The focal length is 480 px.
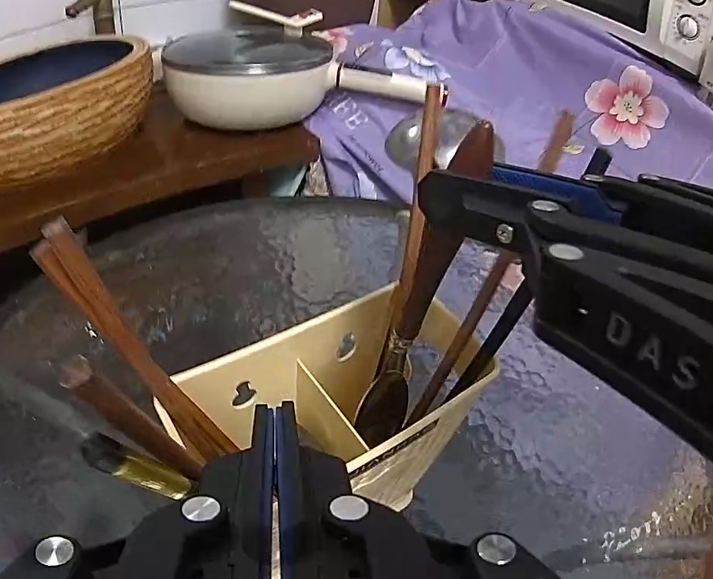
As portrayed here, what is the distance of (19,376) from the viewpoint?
0.34 m

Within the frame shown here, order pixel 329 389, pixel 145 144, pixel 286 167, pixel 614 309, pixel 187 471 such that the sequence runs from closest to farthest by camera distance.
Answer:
1. pixel 614 309
2. pixel 187 471
3. pixel 329 389
4. pixel 145 144
5. pixel 286 167

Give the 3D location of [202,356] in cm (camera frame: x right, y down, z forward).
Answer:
(-13.2, 5.9, 39.2)

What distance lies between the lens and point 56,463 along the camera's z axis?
11.44 inches

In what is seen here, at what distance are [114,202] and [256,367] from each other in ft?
1.60

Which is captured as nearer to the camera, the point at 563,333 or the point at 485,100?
the point at 563,333

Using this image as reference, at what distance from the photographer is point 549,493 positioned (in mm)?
333

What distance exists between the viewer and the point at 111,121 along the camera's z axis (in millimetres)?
568

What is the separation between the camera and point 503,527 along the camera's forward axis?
0.31m

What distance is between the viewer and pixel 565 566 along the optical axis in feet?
0.94

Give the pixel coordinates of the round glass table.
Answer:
(202, 268)

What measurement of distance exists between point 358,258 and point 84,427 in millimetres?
327

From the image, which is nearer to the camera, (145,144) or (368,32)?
(145,144)

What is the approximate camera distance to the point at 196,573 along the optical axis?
0.07 m

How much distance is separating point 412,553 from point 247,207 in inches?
21.21

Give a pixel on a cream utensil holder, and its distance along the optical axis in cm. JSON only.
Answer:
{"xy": [341, 360], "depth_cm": 25.0}

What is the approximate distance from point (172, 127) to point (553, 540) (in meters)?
0.77

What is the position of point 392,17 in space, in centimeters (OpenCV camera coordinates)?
(12.7, -75.4, 116.4)

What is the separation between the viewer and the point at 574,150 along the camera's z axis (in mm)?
785
